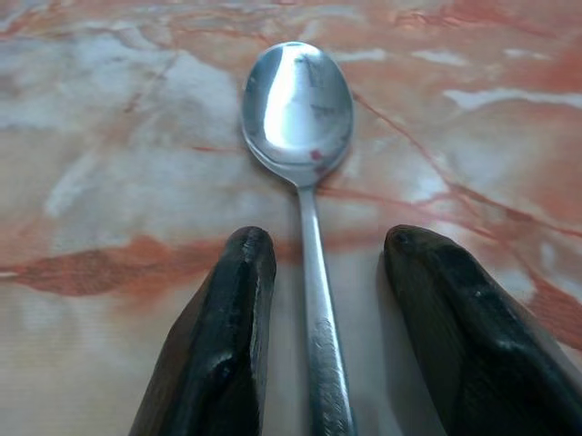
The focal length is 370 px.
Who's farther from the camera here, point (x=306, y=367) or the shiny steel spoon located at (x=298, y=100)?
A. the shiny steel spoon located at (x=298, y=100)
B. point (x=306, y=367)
A. the shiny steel spoon located at (x=298, y=100)

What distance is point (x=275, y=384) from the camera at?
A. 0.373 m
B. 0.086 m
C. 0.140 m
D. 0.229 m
B. 0.086 m

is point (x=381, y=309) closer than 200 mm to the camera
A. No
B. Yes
B. Yes

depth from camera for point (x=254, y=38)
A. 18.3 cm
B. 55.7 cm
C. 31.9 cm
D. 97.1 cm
A. 18.3 cm

